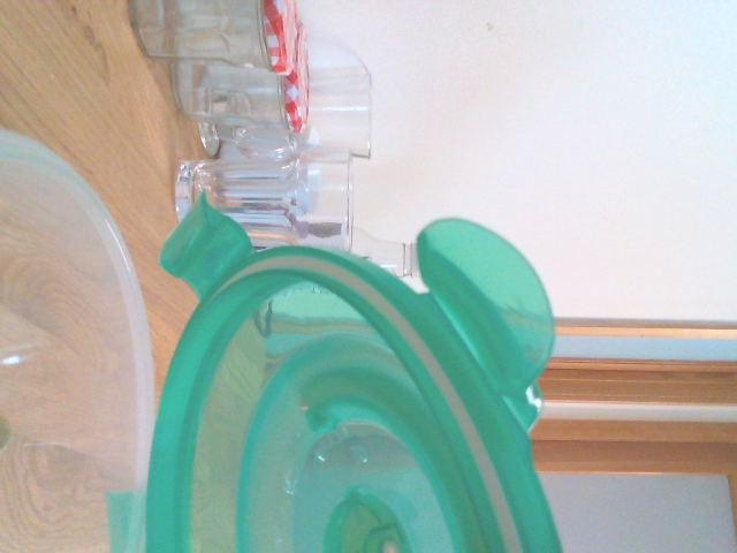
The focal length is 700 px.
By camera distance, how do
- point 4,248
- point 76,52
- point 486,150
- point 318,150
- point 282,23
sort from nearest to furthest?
point 4,248
point 76,52
point 282,23
point 318,150
point 486,150

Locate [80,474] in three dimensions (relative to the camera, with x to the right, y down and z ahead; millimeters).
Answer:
(-153, 107, 371)

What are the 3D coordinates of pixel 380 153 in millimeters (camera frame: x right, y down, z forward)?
(11, -126, 754)

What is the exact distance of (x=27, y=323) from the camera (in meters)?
0.320

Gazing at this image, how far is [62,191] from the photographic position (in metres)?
0.356

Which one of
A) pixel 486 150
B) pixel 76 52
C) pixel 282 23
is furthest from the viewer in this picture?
pixel 486 150

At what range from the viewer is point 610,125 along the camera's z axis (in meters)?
0.718

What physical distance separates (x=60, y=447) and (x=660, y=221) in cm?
70.6

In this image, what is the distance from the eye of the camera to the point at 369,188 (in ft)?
2.615

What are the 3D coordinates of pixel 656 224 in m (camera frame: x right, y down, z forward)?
(0.340, -0.055, 0.835)

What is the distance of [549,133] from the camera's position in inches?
28.64

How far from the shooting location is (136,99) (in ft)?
1.528

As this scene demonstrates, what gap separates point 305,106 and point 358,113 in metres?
0.065

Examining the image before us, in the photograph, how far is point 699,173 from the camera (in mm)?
770

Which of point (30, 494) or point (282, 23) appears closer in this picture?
point (30, 494)

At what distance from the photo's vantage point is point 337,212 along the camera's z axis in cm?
56.4

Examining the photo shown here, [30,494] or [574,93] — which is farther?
[574,93]

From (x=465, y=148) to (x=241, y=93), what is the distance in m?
0.282

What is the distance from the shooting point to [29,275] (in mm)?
322

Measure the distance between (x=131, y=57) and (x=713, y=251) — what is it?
72.3cm

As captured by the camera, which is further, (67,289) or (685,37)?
(685,37)

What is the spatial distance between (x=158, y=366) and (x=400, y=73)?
0.357m

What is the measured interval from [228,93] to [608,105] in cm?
37.8
